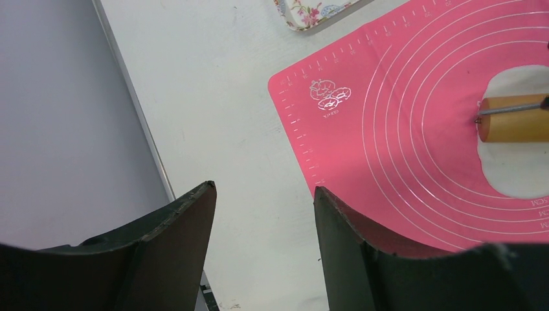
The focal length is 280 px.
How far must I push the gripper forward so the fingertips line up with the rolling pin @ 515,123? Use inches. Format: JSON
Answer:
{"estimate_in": 3.7}
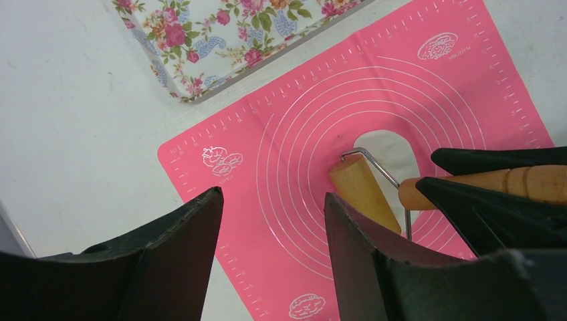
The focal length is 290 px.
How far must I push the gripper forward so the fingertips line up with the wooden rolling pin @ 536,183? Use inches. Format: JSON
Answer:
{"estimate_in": 0.8}
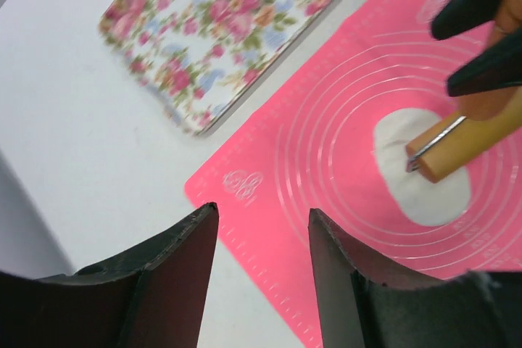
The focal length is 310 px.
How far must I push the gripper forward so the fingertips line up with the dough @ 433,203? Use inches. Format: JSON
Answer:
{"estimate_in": 3.7}
